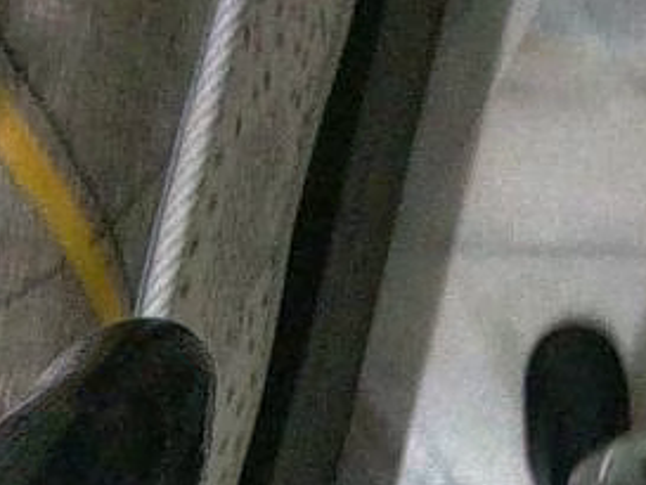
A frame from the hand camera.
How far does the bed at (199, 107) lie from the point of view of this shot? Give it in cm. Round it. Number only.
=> 30
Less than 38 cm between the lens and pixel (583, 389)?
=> Nope.
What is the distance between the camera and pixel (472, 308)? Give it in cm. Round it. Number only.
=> 64
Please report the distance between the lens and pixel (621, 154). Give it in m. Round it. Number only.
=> 0.63
